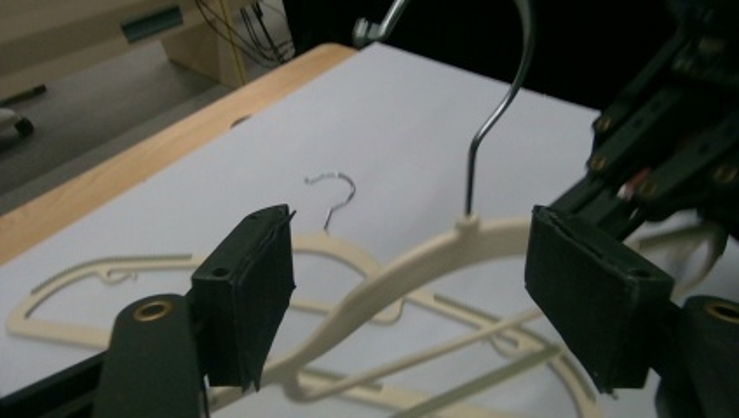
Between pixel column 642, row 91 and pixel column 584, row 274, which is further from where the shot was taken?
Pixel column 642, row 91 sits farther back.
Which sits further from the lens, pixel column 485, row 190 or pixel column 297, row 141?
It would be pixel column 297, row 141.
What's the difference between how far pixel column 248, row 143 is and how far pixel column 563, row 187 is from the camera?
2.3 in, approximately.
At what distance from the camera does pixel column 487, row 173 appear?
It's roughly 15.1 in from the lens.
